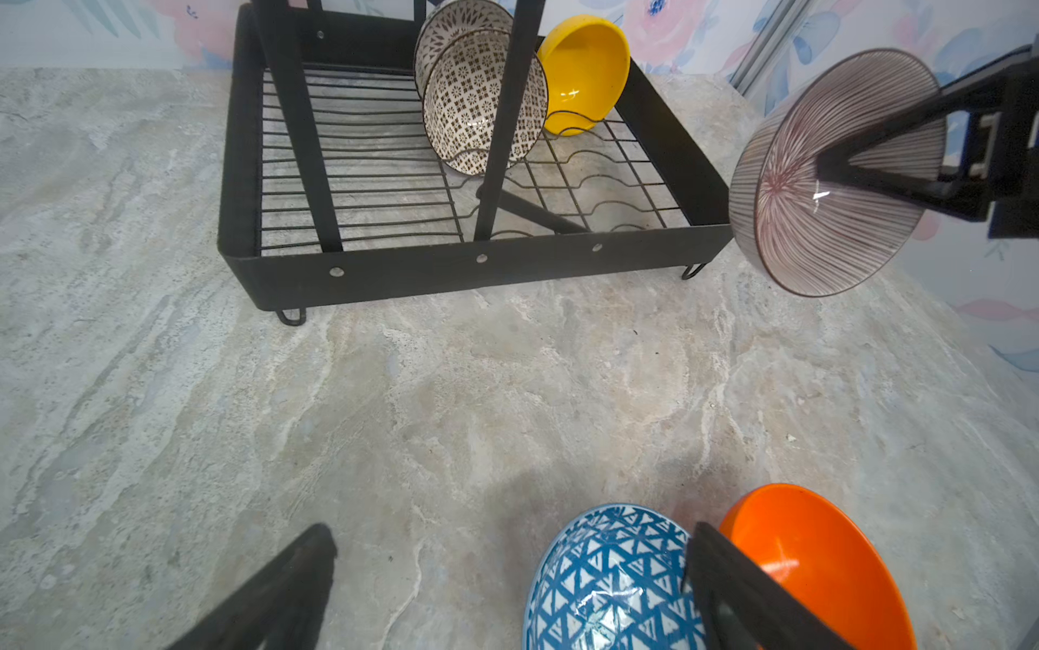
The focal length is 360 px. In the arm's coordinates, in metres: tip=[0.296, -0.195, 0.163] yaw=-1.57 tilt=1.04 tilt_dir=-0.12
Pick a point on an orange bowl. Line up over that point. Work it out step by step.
Orange bowl: pixel (815, 557)
Where the gripper would land: (457, 565)
Error right in the image ≈ 0.230 m
Error up in the image ≈ 0.003 m
Image right, in the arm's axes = (cos(yaw), sin(yaw)) = (cos(-1.57), sin(-1.57)) = (0.001, -1.000)
Image up, in the arm's axes = (-sin(yaw), cos(yaw)) = (1.000, 0.001)
Move = error right × image right + error up × image up = 0.230 × (0.001, -1.000) + 0.003 × (1.000, 0.001) = (0.003, -0.230) m
Goal = tip + move = (0.296, -0.195) + (0.003, -0.230) = (0.299, -0.425) m
Length of the move = √(0.003² + (-0.230)²) = 0.230 m
Lined up to begin with (within 0.02 m)? 0.230 ≥ 0.02, so no
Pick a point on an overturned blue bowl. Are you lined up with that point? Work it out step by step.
Overturned blue bowl: pixel (613, 580)
Where the gripper would land: (457, 565)
Error right in the image ≈ 0.091 m
Error up in the image ≈ -0.008 m
Image right, in the arm's axes = (cos(yaw), sin(yaw)) = (cos(-1.57), sin(-1.57)) = (0.001, -1.000)
Image up, in the arm's axes = (-sin(yaw), cos(yaw)) = (1.000, 0.001)
Move = error right × image right + error up × image up = 0.091 × (0.001, -1.000) + (-0.008) × (1.000, 0.001) = (-0.008, -0.091) m
Goal = tip + move = (0.296, -0.195) + (-0.008, -0.091) = (0.288, -0.286) m
Length of the move = √((-0.008)² + (-0.091)²) = 0.091 m
Lined up (within 0.02 m)? 0.091 ≥ 0.02, so no
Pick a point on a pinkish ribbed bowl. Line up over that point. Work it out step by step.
Pinkish ribbed bowl: pixel (828, 241)
Where the gripper would land: (457, 565)
Error right in the image ≈ 0.216 m
Error up in the image ≈ 0.164 m
Image right, in the arm's axes = (cos(yaw), sin(yaw)) = (cos(-1.57), sin(-1.57)) = (0.001, -1.000)
Image up, in the arm's axes = (-sin(yaw), cos(yaw)) = (1.000, 0.001)
Move = error right × image right + error up × image up = 0.216 × (0.001, -1.000) + 0.164 × (1.000, 0.001) = (0.164, -0.216) m
Goal = tip + move = (0.296, -0.195) + (0.164, -0.216) = (0.460, -0.411) m
Length of the move = √(0.164² + (-0.216)²) = 0.271 m
Lined up to begin with (within 0.02 m)? 0.271 ≥ 0.02, so no
